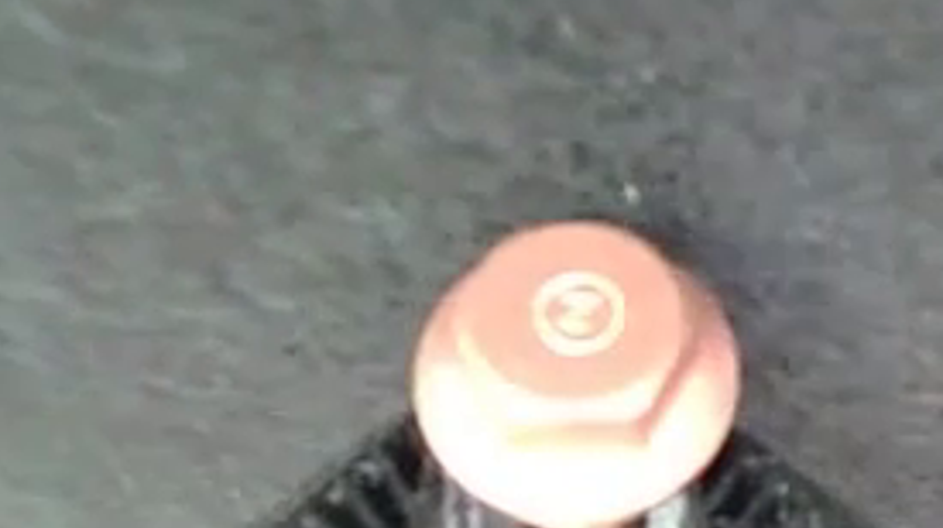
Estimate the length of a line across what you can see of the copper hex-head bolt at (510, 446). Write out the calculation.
True size ≈ 1.8 cm
Endpoints: (416, 413), (662, 500)
Size in pixels = √((662 − 416)² + (500 − 413)²) = 261 px
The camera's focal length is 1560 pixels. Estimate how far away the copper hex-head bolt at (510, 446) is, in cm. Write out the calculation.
Distance = focal length × true size ÷ size in pixels = 1560 × 1.8 ÷ 261 = 10.8 cm
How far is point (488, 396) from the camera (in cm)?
10.4
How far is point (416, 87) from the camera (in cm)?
10.4
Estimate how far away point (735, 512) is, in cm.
11.5
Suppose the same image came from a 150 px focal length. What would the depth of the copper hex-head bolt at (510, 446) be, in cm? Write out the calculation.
Distance = focal length × true size ÷ size in pixels = 150 × 1.8 ÷ 261 = 1.0 cm
